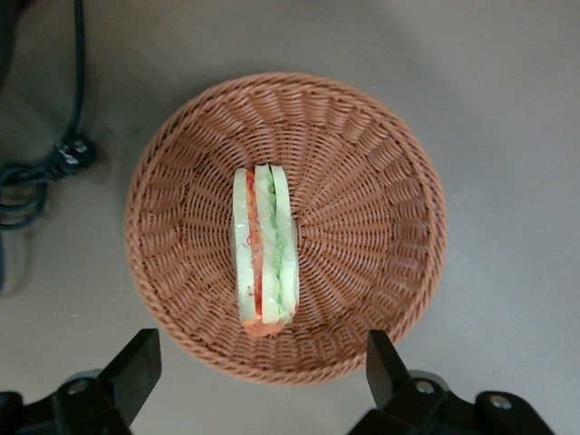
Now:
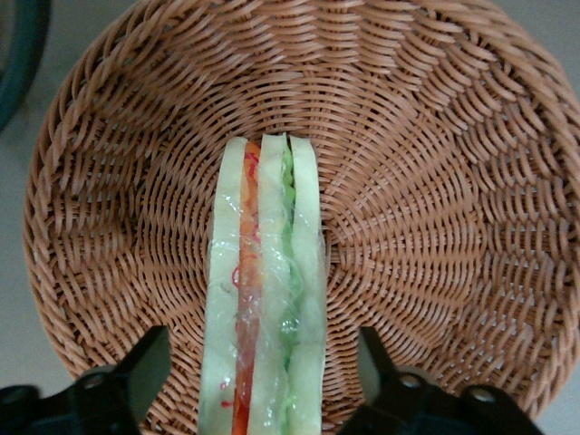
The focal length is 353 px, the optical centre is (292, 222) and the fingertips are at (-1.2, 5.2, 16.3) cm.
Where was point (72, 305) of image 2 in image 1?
[152, 275]
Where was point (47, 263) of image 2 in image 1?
[139, 249]
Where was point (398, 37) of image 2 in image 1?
[323, 108]
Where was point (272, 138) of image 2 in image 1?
[260, 167]
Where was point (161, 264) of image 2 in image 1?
[199, 248]
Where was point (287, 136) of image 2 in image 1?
[269, 165]
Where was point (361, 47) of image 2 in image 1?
[305, 113]
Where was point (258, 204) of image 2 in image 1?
[256, 203]
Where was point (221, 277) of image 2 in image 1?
[242, 241]
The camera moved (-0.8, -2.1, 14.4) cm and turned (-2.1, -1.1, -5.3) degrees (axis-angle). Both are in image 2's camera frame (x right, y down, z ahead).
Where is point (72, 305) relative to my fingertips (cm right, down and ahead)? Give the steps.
In image 1: (152, 275)
Lens distortion: small
Without the rotation = (152, 275) rotated by (2.1, 1.1, 5.3) degrees = (157, 249)
Disparity in x = 157 - 72 = 85 px
Pixels from centre = 157 - 292 = -135 px
Depth = (focal length · move right - pixels from centre · move ahead) / disparity = (353 · (-0.8) - (-135) · 14.4) / 85 = (-282.4 - (-1944)) / 85 = 1661.6 / 85 = 19.5 cm
Right of the camera ≈ -12.3 cm
Down from the camera ≈ 4.7 cm
Offset = (right, down, depth) - fingertips = (-12.3, 4.7, 19.5) - (-1.2, 5.2, 16.3) = (-11.1, -0.5, 3.2) cm
If I closed now, would that point be between the fingertips? no
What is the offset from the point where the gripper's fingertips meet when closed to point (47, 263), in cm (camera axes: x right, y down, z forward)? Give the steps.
In image 1: (139, 249)
Lens distortion: small
Without the rotation = (139, 249) rotated by (2.1, 1.1, 5.3) degrees = (146, 222)
Disparity in x = 146 - 47 = 99 px
Pixels from centre = 146 - 292 = -146 px
Depth = (focal length · move right - pixels from centre · move ahead) / disparity = (353 · (-0.8) - (-146) · 14.4) / 99 = (-282.4 - (-2102.4)) / 99 = 1820 / 99 = 18.4 cm
Right of the camera = (x - centre x) · depth / focal length = (47 - 292) · 18.4 / 353 = -12.8 cm
Down from the camera = (y - centre y) · depth / focal length = (263 - 222) · 18.4 / 353 = 2.1 cm
Offset = (right, down, depth) - fingertips = (-12.8, 2.1, 18.4) - (-1.2, 5.2, 16.3) = (-11.6, -3.1, 2.1) cm
If I closed now, would that point be between the fingertips? no
